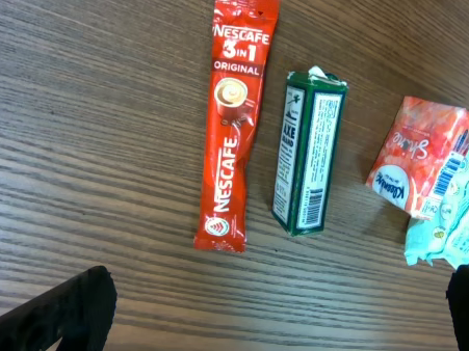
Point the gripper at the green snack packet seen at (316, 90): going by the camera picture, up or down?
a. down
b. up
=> b. up
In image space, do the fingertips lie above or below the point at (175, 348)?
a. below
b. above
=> b. above
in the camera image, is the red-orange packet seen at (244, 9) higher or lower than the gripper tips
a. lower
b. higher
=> b. higher
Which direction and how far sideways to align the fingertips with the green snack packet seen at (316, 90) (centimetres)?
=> Right by 2 centimetres
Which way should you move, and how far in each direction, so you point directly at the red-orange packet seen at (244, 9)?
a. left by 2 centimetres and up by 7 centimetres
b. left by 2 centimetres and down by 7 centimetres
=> a. left by 2 centimetres and up by 7 centimetres
